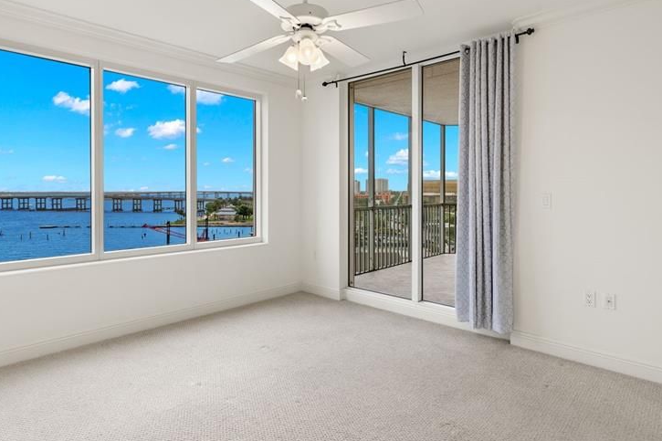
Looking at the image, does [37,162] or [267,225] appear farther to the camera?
[267,225]

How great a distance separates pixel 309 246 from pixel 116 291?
225 cm

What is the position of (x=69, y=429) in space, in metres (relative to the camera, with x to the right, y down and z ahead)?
(-1.38, 1.10, 2.28)

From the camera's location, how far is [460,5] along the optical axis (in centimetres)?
307

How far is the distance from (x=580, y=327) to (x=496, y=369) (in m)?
0.74

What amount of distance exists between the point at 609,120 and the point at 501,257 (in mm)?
1247

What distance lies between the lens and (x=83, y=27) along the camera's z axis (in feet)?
10.8

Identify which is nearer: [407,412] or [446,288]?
[407,412]

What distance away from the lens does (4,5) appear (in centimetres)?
286

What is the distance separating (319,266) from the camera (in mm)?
5147

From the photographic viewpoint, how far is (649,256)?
297cm

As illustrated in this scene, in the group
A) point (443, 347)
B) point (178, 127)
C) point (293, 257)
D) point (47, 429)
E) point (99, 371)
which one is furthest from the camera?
point (293, 257)

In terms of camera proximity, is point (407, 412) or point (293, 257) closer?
point (407, 412)

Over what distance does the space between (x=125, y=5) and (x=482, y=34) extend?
2820mm

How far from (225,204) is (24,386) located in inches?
96.5

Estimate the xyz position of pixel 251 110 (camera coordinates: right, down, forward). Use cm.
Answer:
(-92, -126, 488)

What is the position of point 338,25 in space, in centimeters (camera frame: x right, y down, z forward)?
(4, -106, 231)

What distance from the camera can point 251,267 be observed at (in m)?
4.76

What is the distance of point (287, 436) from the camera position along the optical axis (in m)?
2.26

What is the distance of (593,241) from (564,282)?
14.8 inches

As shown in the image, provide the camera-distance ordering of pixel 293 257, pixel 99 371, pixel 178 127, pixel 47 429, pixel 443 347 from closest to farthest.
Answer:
pixel 47 429
pixel 99 371
pixel 443 347
pixel 178 127
pixel 293 257

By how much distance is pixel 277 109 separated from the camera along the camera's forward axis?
4.92 m

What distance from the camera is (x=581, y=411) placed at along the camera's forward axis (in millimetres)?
2590
